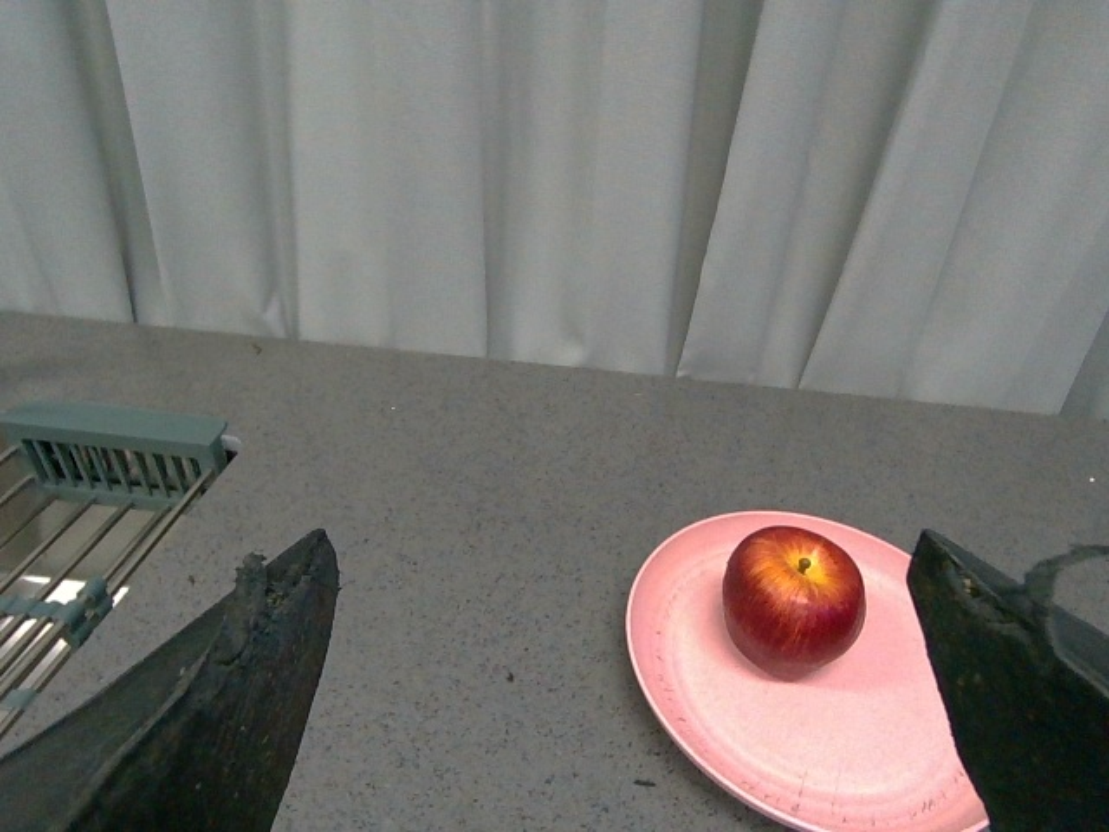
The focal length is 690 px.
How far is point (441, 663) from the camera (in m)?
0.415
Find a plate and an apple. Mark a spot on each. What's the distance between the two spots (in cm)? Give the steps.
Plate: pixel (844, 749), depth ≈ 37.5 cm
Apple: pixel (794, 593), depth ≈ 37.6 cm
Offset in the image plane ≈ 9.0 cm
Depth offset = 37.6 − 37.5 = 0.1 cm
Straight-line distance = √(offset in the image plane² + depth offset²) = √(9.0² + 0.1²) = 9.0 cm
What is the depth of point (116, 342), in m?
0.727
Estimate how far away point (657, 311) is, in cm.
68.6
